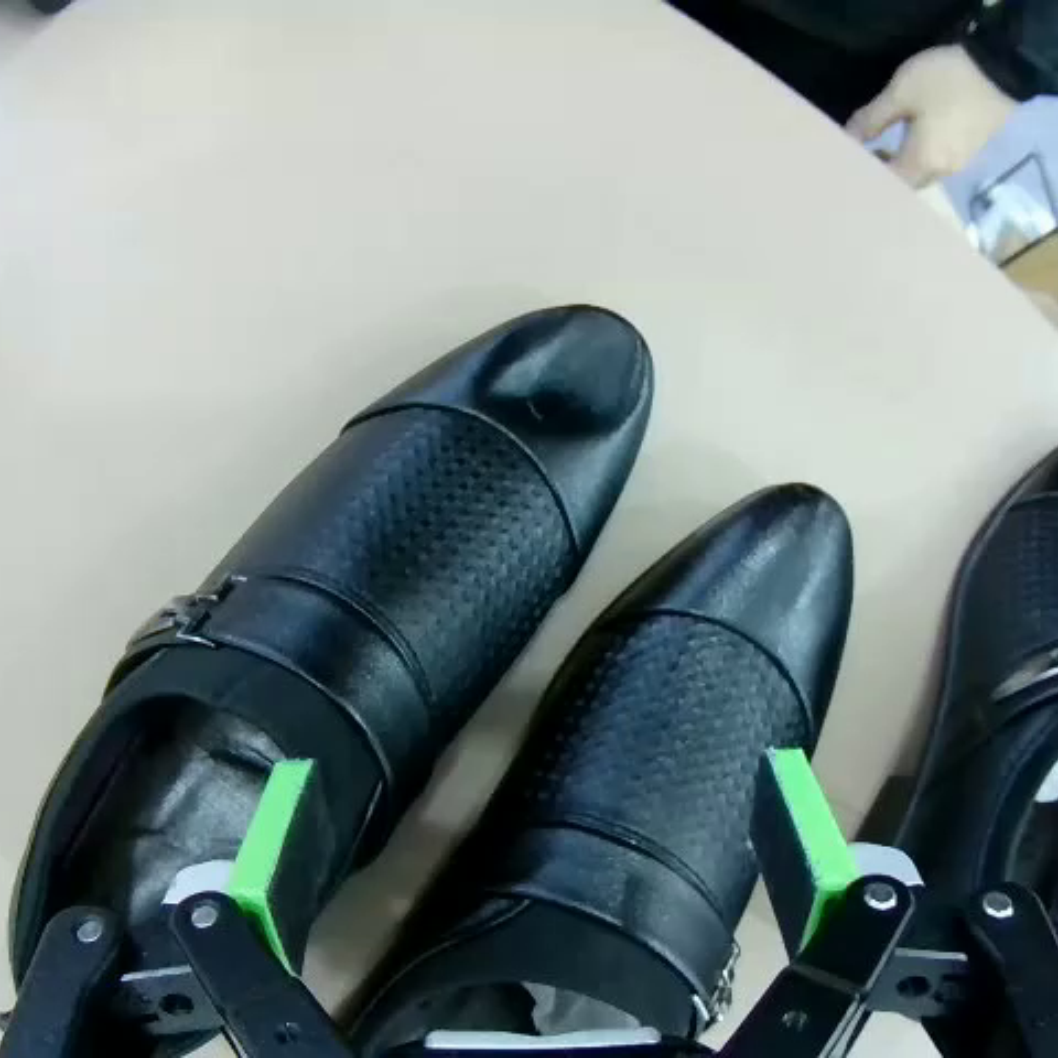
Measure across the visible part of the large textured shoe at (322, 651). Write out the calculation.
True size ≈ 7.3 cm
Opposite edges: (213, 572), (445, 740)
Apparent size = √((445 − 213)² + (740 − 572)²) = 286 px
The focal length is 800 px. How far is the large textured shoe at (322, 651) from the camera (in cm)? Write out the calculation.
Depth = focal length × true size / apparent size = 800 × 7.3 / 286 = 20.4 cm
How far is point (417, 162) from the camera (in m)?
0.28
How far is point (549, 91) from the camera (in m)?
0.30
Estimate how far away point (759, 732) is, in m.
0.21
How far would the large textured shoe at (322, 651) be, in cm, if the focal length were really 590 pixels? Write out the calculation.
Depth = focal length × true size / apparent size = 590 × 7.3 / 286 = 15.1 cm
